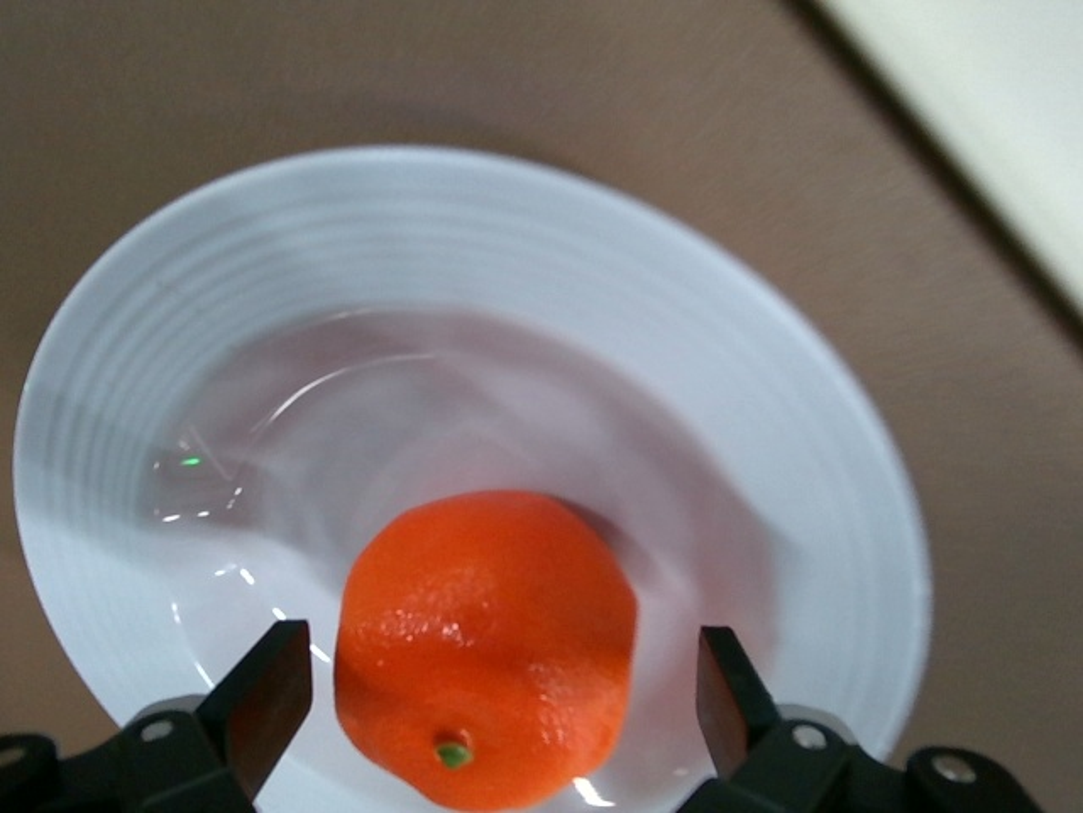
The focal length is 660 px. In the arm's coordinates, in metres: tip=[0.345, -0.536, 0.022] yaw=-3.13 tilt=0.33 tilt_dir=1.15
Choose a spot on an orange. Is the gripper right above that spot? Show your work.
Orange: pixel (486, 630)
Spot straight below the gripper: (505, 661)
Error right in the picture ≈ 0.002 m
Error up in the picture ≈ 0.030 m
Picture right, in the arm's axes = (cos(yaw), sin(yaw)) = (cos(-3.13), sin(-3.13)) = (-1.000, -0.012)
Picture up, in the arm's axes = (-sin(yaw), cos(yaw)) = (0.012, -1.000)
Move = error right * picture right + error up * picture up = 0.002 * (-1.000, -0.012) + 0.030 * (0.012, -1.000) = (-0.002, -0.030) m
Goal = tip + move = (0.345, -0.536) + (-0.002, -0.030) = (0.343, -0.566) m
Length of the move = sqrt((-0.002)^2 + (-0.030)^2) = 0.030 m
Lined up (within 0.02 m)? 0.030 >= 0.02, so no
